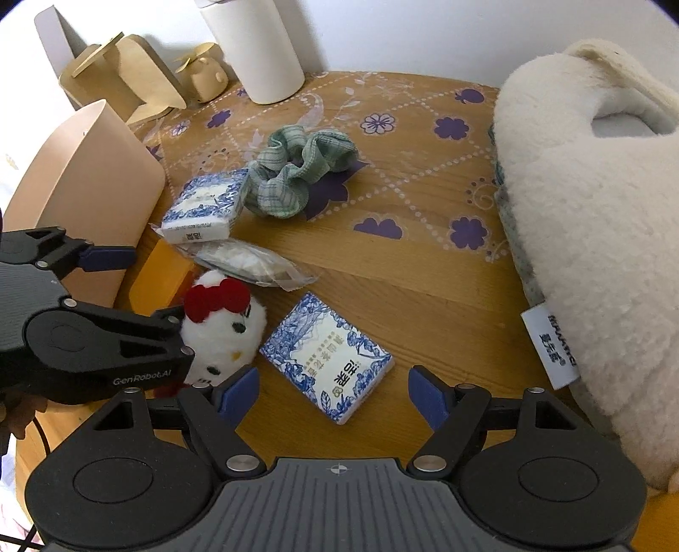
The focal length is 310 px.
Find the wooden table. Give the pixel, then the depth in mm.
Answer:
(425, 271), 186 mm

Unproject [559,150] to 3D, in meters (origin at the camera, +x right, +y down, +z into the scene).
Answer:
(0.096, -0.064, 0.101)

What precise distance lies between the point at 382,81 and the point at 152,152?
0.912 ft

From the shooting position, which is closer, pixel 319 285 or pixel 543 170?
pixel 543 170

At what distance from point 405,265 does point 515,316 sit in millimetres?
74

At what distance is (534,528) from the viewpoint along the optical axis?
3.4 centimetres

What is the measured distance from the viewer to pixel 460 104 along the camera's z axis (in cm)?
22.2

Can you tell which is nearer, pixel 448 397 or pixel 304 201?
pixel 448 397

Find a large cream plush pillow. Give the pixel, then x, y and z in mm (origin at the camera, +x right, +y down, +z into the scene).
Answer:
[594,212], at (94, -31, 84)

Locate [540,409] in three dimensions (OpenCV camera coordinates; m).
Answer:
(0.059, 0.032, 0.074)

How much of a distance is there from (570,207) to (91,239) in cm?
30.5

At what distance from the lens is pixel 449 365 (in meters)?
0.166

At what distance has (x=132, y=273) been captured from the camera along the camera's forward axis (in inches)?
9.77

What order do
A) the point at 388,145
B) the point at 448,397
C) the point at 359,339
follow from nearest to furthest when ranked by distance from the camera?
the point at 448,397 → the point at 359,339 → the point at 388,145

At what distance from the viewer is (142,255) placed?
25.2 cm

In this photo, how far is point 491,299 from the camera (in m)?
0.171

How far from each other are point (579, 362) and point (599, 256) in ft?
0.138

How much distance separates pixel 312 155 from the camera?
0.586 feet

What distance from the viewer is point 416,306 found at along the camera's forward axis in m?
0.181
